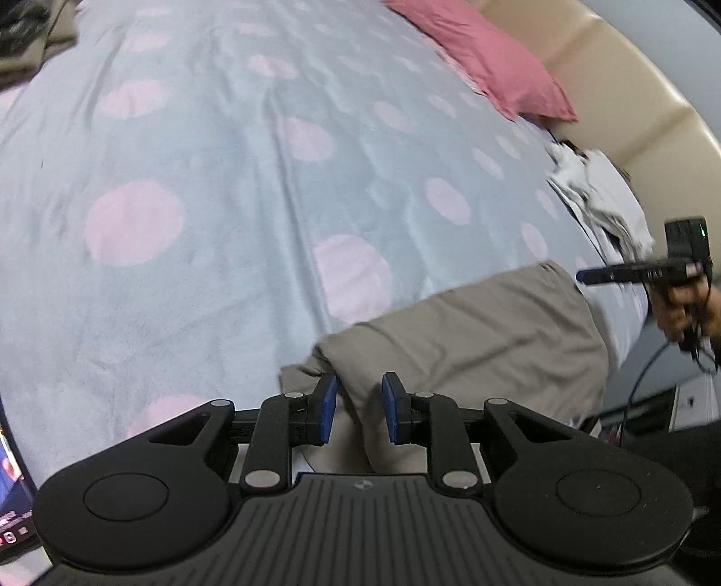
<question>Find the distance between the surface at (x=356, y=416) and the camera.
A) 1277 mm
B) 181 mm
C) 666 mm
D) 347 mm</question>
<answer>B</answer>
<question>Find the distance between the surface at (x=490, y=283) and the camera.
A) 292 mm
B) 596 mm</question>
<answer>A</answer>
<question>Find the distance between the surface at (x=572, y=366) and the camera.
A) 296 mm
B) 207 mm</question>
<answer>A</answer>
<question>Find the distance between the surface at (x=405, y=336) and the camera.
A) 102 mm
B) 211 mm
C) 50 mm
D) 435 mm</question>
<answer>B</answer>
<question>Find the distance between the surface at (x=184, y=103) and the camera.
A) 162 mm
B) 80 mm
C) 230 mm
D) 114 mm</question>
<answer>C</answer>
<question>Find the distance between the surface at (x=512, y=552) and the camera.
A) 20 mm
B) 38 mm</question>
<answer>B</answer>
